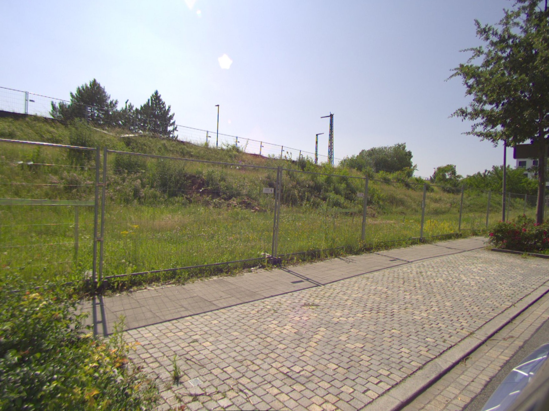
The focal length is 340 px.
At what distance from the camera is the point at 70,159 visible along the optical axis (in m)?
14.0

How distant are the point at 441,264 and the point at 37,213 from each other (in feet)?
33.7

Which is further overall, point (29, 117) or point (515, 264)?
point (29, 117)

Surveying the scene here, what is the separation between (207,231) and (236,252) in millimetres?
2430

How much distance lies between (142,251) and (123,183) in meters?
8.40

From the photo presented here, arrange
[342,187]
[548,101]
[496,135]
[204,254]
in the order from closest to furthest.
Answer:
1. [204,254]
2. [548,101]
3. [496,135]
4. [342,187]

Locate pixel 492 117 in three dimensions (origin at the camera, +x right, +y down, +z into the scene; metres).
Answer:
(6.60, -2.59, 10.84)

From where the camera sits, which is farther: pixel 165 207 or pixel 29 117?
pixel 29 117

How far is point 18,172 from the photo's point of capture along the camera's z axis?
38.5ft

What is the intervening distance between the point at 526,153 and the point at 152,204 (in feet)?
46.7

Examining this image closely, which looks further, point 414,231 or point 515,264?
point 414,231

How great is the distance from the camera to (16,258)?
14.7 feet

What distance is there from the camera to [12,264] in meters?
4.32

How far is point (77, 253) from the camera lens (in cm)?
498

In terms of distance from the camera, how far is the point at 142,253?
595cm

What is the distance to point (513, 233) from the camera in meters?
10.9

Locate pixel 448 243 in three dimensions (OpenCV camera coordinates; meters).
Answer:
(5.76, 1.22, 11.82)

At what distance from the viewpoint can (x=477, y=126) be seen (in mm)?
11883

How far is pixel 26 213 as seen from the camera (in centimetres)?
911

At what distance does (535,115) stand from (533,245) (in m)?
4.00

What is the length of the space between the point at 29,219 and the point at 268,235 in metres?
6.03

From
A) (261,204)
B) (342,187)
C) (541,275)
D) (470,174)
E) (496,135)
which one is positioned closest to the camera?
(541,275)

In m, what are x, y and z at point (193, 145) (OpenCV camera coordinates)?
(-6.89, -4.93, 28.45)
